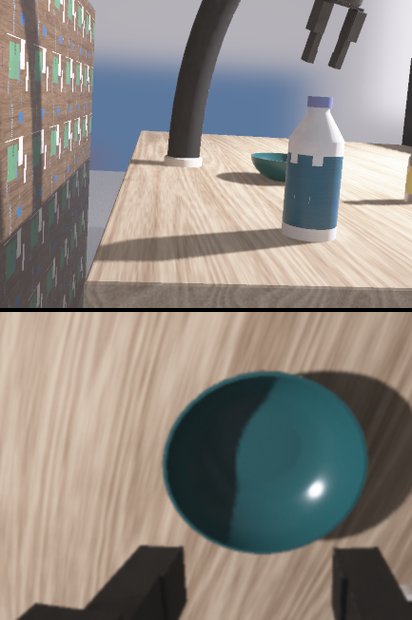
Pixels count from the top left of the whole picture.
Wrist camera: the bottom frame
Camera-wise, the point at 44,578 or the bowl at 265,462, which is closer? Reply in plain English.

Between the point at 44,578 and the bowl at 265,462, the one closer to the camera is the bowl at 265,462.

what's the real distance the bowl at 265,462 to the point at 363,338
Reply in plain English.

The Euclidean distance from the bowl at 265,462 to the point at 363,338 measures 13.4 centimeters.

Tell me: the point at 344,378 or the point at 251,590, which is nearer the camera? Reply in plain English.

The nearer to the camera, of the point at 344,378 and the point at 251,590, is the point at 344,378.

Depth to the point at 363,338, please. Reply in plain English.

Seen from the camera, the point at 363,338 lies at a depth of 35.6 centimeters.

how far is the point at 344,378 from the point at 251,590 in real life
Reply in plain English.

The real-world distance between the point at 251,590 and the point at 344,378 is approximately 23.9 centimeters.

